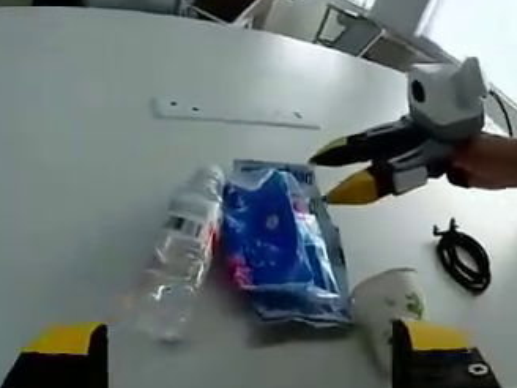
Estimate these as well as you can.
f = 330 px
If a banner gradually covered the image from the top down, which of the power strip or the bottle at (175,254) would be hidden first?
The power strip
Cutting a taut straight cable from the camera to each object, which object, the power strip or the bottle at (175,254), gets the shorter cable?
The bottle
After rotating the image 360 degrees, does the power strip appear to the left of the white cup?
Yes
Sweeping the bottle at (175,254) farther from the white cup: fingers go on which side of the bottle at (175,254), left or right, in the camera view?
Right
